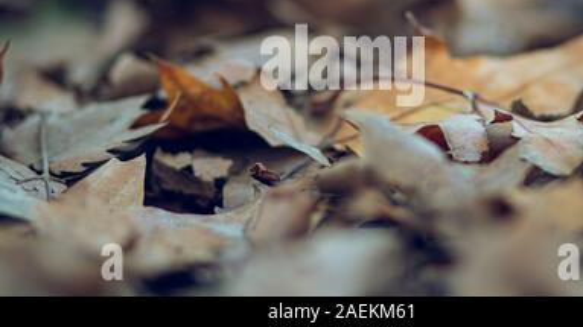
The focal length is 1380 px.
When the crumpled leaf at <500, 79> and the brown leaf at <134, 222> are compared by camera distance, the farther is the crumpled leaf.
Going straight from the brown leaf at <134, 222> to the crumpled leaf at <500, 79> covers 228 mm.
